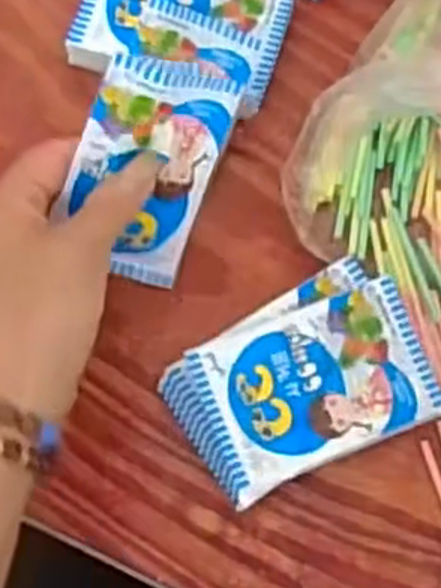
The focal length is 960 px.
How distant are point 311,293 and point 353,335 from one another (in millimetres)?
29

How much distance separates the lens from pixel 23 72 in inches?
20.45

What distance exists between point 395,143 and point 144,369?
170mm

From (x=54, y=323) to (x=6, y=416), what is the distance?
4.1 centimetres

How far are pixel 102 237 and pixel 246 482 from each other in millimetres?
125

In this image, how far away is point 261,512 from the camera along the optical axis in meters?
0.442

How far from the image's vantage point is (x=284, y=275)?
1.575ft

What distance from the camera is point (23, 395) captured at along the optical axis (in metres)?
0.361

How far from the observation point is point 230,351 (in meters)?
0.440

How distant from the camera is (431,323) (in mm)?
463

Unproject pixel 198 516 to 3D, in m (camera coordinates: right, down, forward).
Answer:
(-0.010, 0.102, 0.447)

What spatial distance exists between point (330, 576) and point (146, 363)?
13.0 centimetres

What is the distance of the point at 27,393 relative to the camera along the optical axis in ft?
1.187

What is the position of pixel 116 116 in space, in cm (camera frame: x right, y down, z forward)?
(-4.3, -7.4, 40.0)

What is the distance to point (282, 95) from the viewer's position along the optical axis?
50.5 cm

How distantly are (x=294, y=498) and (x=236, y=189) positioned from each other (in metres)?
0.155

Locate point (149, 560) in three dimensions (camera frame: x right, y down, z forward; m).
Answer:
(-0.032, 0.120, 0.442)

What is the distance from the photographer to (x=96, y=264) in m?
0.391
